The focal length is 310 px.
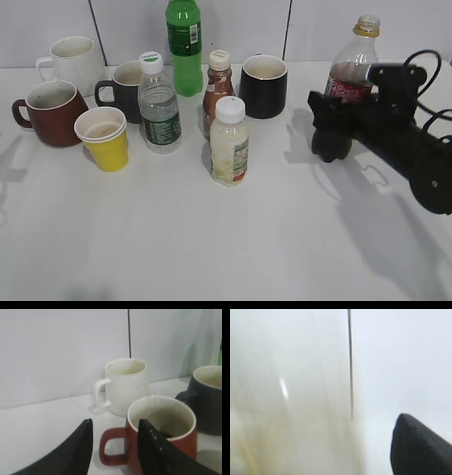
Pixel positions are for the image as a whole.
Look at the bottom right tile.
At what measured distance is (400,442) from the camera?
11.4 cm

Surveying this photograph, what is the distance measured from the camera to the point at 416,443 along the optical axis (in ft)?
0.333

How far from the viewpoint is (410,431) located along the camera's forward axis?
0.349 ft

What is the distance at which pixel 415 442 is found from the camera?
4.01 inches

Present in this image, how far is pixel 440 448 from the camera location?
0.096 meters

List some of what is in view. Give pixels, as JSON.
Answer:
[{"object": "blurred bottle", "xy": [294, 451]}]

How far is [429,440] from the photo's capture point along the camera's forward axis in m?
0.101

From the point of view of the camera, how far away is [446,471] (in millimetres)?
85
